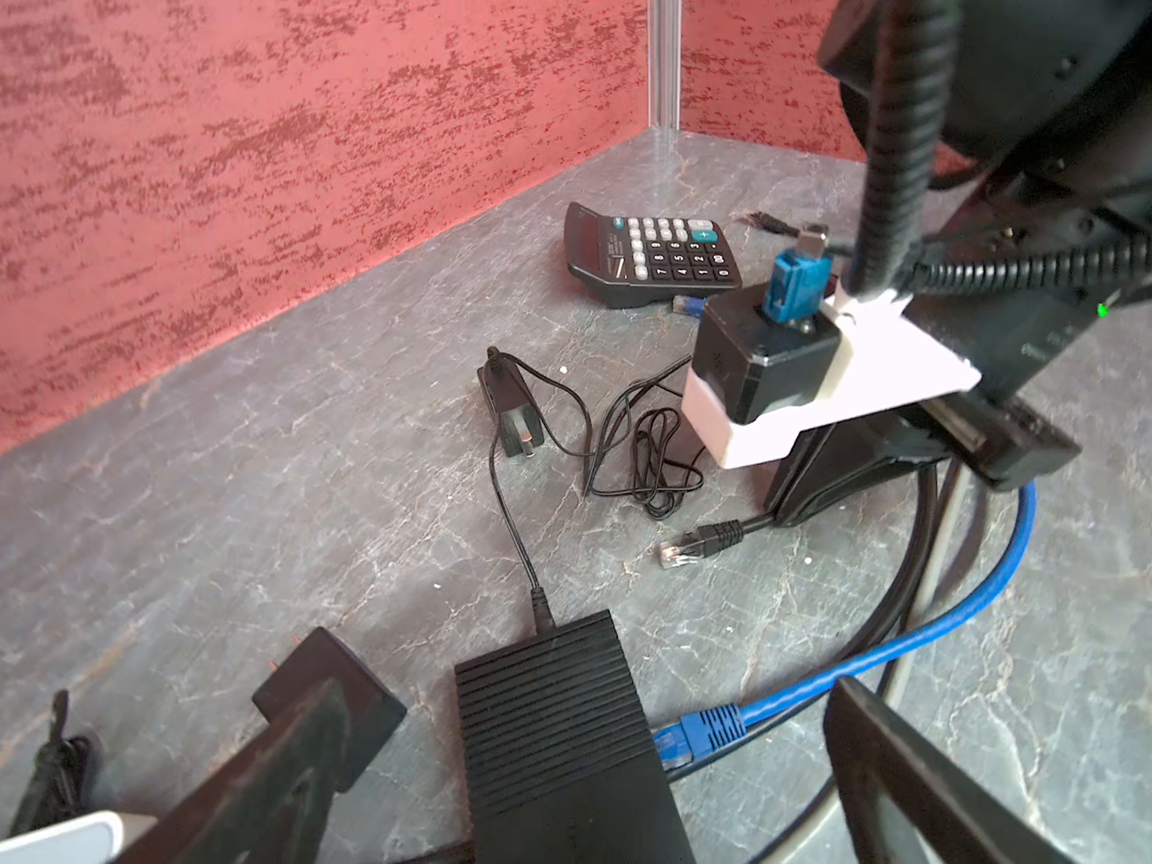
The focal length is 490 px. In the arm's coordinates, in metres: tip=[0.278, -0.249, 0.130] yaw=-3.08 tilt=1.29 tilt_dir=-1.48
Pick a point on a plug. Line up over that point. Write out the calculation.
Plug: pixel (500, 376)
Spot straight below the gripper: (614, 819)
Gap right in the image: about -0.058 m
Gap up in the image: about 0.211 m
Image right, in the arm's axes = (cos(yaw), sin(yaw)) = (cos(-3.08), sin(-3.08)) = (-0.998, -0.062)
Image up, in the arm's axes = (-sin(yaw), cos(yaw)) = (0.062, -0.998)
Move = gap right * image right + gap up * image up = -0.058 * (-0.998, -0.062) + 0.211 * (0.062, -0.998) = (0.071, -0.207) m
Goal = tip + move = (0.278, -0.249) + (0.071, -0.207) = (0.349, -0.456) m
Length of the move = sqrt(0.071^2 + (-0.207)^2) = 0.219 m
Already lined up (within 0.02 m)? 0.219 >= 0.02, so no
